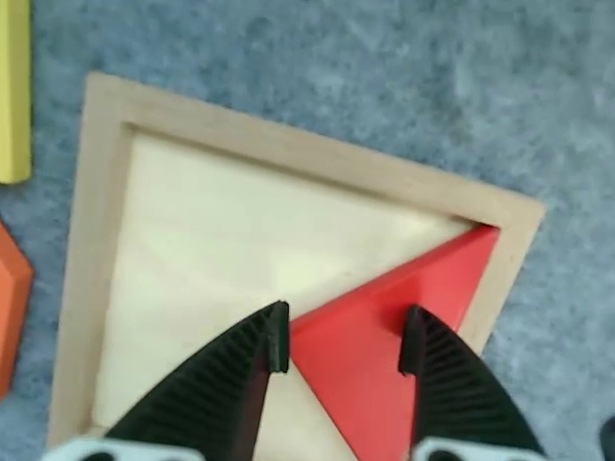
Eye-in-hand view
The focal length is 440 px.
Q1. What is the depth value of the surface at <316, 302>?
A1. Approximately 13.1 cm.

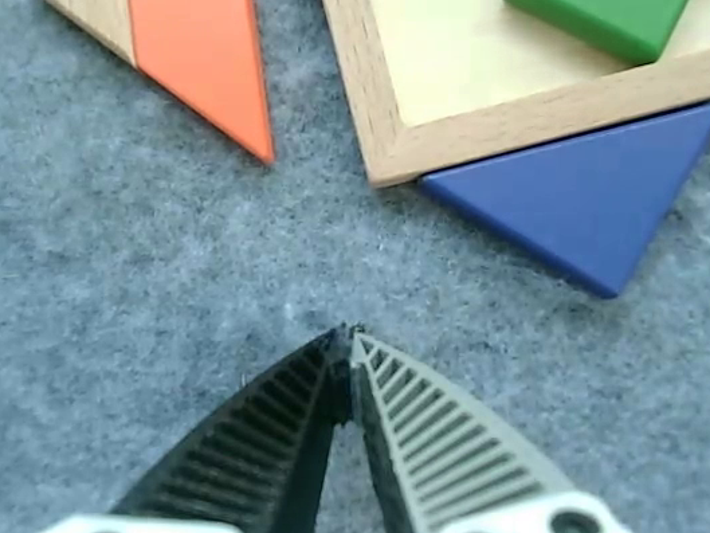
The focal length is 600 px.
Q2. What is the depth value of the surface at <565, 509>?
A2. Approximately 7.4 cm.

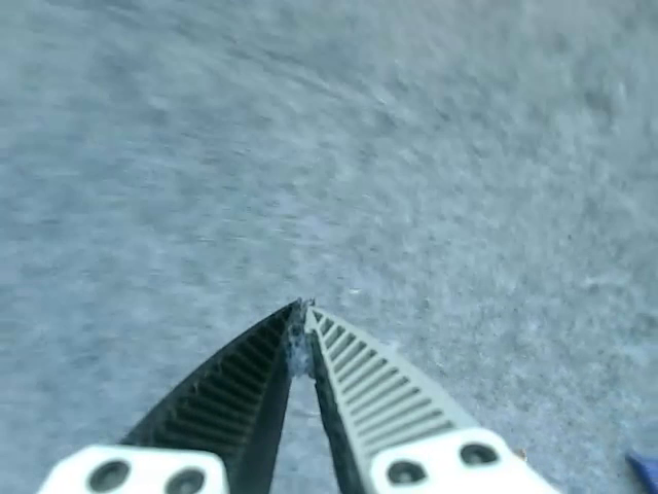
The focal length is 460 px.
Q3. What is the depth value of the surface at <228, 138>?
A3. Approximately 18.6 cm.

